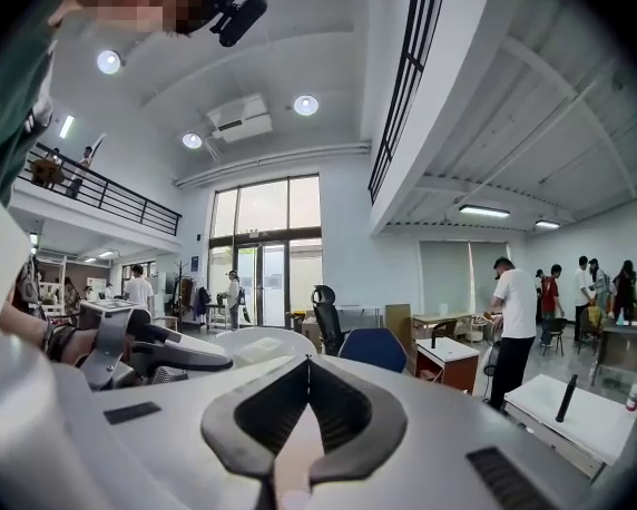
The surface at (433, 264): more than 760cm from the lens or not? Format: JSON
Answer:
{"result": false}
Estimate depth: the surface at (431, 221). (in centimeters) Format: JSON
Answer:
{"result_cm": 338.0}
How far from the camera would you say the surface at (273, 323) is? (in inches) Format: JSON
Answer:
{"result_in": 152.0}
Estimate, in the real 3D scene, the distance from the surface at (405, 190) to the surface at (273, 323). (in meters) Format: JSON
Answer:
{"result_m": 3.856}
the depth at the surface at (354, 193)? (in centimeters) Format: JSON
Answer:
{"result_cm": 399.8}
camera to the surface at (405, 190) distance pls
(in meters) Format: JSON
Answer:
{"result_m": 1.958}
